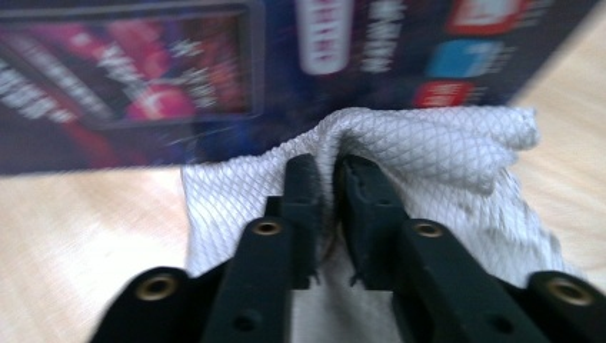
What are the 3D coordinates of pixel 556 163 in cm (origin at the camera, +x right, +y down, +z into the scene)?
(9.8, -0.3, 11.8)

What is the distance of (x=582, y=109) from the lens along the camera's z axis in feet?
0.412

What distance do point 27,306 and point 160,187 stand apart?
0.060m

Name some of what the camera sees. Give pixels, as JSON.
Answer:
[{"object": "cover", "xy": [215, 65]}]

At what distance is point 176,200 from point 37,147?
51mm

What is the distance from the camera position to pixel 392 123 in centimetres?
9.2

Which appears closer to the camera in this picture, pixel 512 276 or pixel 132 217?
pixel 512 276

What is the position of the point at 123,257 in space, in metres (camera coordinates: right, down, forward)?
(-0.066, 0.032, 0.114)

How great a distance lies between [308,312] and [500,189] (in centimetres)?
7.0

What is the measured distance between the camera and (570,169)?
11.7 cm

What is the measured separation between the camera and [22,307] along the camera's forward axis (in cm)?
10.9

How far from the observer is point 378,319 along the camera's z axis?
0.086m

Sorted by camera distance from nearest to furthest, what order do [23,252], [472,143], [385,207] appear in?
[385,207], [472,143], [23,252]

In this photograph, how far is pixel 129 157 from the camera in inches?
4.74

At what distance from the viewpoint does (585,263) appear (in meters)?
0.105

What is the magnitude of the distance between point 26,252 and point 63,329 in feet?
0.111

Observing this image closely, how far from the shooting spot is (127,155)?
4.68 inches

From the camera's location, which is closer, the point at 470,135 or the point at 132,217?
the point at 470,135
